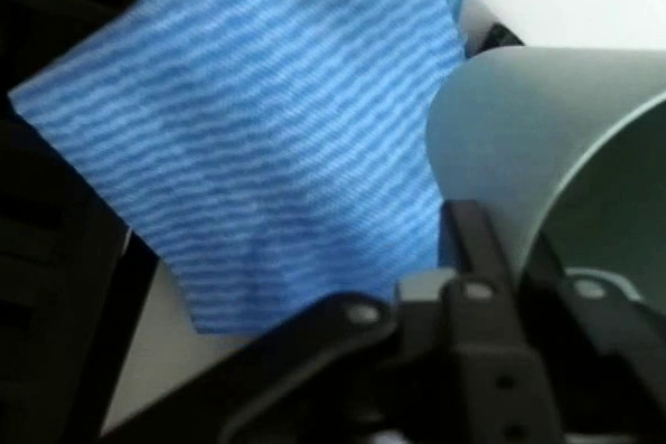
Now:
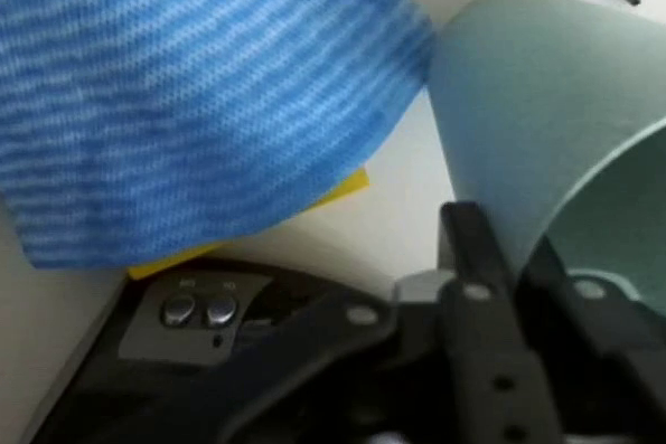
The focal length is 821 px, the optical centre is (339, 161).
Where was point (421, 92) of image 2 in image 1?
hidden
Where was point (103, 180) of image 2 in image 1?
[263, 268]
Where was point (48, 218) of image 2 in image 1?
[214, 296]
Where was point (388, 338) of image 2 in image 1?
on the gripper
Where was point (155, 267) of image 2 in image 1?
hidden
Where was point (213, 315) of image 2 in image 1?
hidden
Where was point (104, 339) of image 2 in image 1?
hidden
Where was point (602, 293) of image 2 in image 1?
on the gripper
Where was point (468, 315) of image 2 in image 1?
on the gripper
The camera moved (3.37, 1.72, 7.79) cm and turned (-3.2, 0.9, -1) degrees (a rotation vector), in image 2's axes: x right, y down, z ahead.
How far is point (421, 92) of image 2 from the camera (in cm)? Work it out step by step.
Same point in image 1: hidden, so can't triangulate
Depth by eye ≈ 27.6 cm
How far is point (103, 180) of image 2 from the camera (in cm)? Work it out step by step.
Same point in image 1: (263, 268)
Lens distortion: small
With the camera's turn undone = (263, 268) rotated by (3.2, -0.9, 1) degrees = (249, 220)
Shift in x = 249 - 103 = 146 px
Pixels from centre = 249 - 339 = -90 px
Depth = (focal length × move right - pixels from centre × move ahead) / shift = (821 × 3.37 - (-90) × 7.79) / 146 = (2766.77 - (-701.1)) / 146 = 3467.87 / 146 = 23.8 cm
